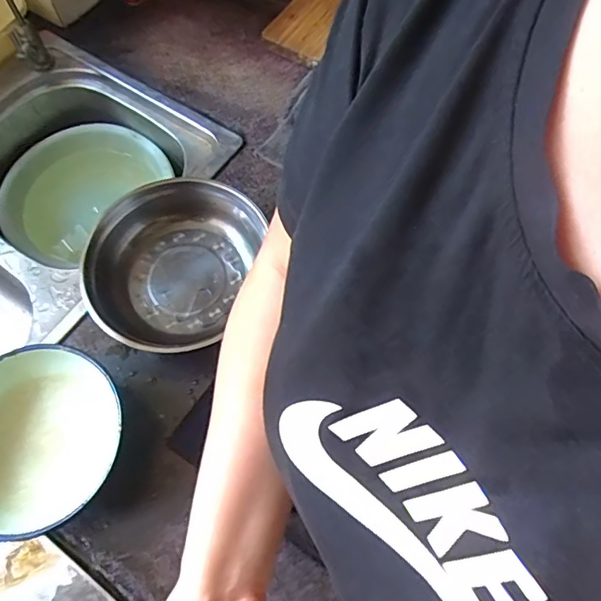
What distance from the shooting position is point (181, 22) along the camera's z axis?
0.832 m

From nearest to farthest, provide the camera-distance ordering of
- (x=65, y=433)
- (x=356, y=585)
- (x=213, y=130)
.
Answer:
(x=356, y=585)
(x=65, y=433)
(x=213, y=130)

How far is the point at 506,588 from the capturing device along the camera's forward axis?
182 mm

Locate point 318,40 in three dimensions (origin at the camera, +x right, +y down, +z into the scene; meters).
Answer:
(0.028, -0.410, 0.785)

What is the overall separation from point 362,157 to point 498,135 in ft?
0.195

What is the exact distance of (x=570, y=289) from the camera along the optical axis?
15.5 cm

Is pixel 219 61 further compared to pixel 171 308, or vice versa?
pixel 219 61

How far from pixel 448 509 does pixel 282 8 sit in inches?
33.18

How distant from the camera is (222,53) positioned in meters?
0.806

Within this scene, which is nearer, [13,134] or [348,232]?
[348,232]

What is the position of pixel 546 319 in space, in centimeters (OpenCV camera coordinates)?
(7.8, 0.6, 16.8)

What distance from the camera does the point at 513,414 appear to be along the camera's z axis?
0.182 meters

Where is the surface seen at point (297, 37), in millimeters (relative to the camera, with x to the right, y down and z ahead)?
(-5, -417, 788)

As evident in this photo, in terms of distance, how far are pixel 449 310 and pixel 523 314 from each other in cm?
2.8

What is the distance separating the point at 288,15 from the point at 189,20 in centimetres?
17.1

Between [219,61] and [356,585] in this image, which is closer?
[356,585]

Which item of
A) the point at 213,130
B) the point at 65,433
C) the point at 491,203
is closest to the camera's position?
the point at 491,203

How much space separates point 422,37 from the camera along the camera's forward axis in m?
0.194

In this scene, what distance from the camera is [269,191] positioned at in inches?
27.40

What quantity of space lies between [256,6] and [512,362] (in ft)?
2.827

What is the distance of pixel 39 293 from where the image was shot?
2.127 ft

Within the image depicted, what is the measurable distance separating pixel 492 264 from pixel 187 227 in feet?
1.757

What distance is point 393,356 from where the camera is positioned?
0.215 metres
